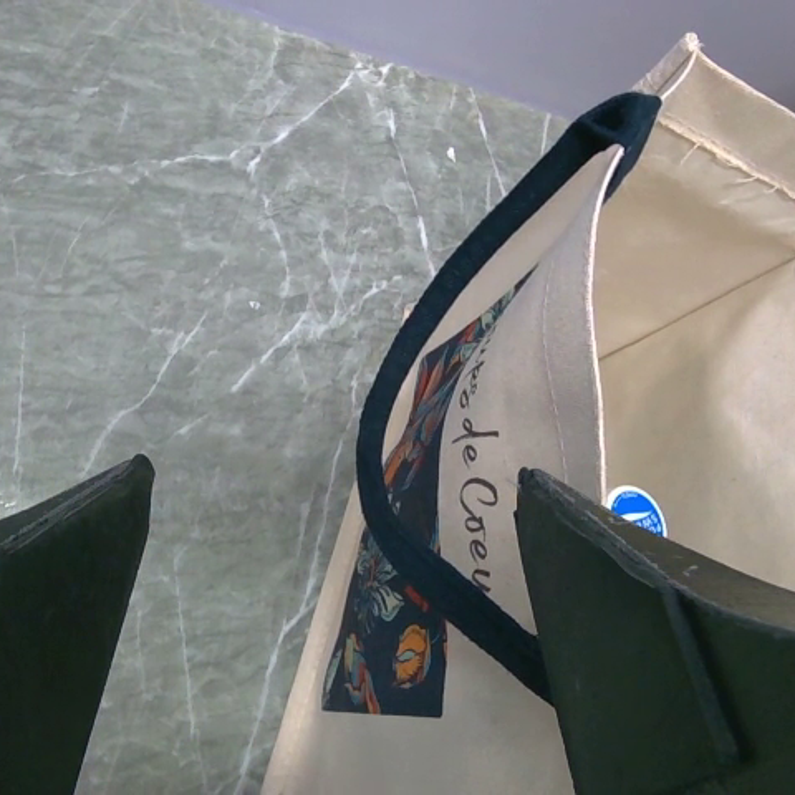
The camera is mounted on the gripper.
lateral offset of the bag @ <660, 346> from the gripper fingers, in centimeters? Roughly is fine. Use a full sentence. Seen from the wrist camera, the bag @ <660, 346> is offset from the fingertips by 20 centimeters right.
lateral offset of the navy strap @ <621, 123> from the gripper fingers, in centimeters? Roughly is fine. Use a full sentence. Seen from the wrist camera, the navy strap @ <621, 123> is offset from the fingertips by 10 centimeters right.
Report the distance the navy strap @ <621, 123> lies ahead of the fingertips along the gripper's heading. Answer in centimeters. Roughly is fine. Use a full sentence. The axial distance from the jaws to the navy strap @ <621, 123> is 15 centimeters.
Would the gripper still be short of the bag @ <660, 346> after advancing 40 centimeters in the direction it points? no
